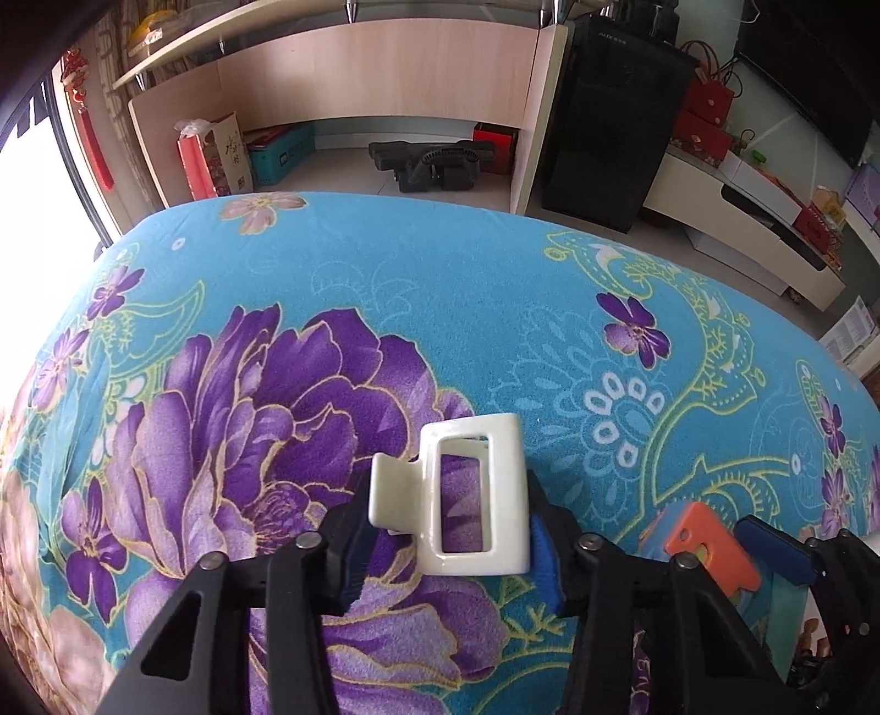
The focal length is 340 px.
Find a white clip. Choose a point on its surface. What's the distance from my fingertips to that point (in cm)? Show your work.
Where the fingertips would meet: at (445, 475), depth: about 13.1 cm
White clip: at (405, 490), depth: about 10.6 cm
Ahead = object depth - fingertip depth = 10.6 - 13.1 = -2.5 cm
Right of the fingertips: about -1.3 cm
Down from the fingertips: about -0.1 cm
Distance = sqrt(ahead^2 + right^2 + down^2) = sqrt((-2.5)^2 + (-1.3)^2 + (-0.1)^2) = 2.8 cm
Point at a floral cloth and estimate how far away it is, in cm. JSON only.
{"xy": [236, 358], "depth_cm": 14.3}
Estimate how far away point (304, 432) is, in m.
0.129
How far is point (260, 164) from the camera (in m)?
0.932
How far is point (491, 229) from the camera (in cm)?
19.5
